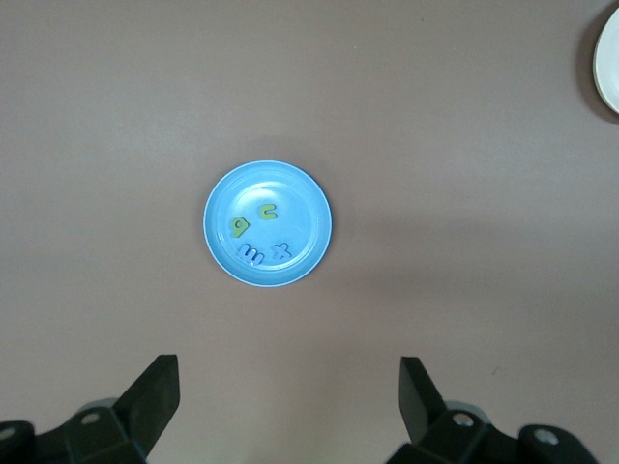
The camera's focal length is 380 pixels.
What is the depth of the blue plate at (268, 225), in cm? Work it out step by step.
Real size: about 20.1 cm
Edges: (203, 223), (332, 223)
Apparent size = 332 - 203 = 129 px
Depth = focal length * real size / apparent size = 380 * 20.1 / 129 = 59.2 cm
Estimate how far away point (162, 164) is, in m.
0.59
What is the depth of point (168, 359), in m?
0.14
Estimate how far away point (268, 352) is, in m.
0.65
